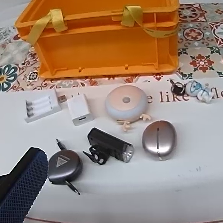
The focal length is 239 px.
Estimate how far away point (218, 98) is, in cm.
41.6
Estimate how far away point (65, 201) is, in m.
0.306
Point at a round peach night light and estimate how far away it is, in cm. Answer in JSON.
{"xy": [126, 103], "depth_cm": 38.3}
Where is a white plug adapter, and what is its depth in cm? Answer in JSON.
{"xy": [79, 111], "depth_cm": 39.2}
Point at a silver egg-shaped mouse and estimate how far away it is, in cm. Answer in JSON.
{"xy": [159, 139], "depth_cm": 33.9}
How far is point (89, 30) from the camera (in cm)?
38.6
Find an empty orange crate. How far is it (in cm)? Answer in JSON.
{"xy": [102, 32], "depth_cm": 40.3}
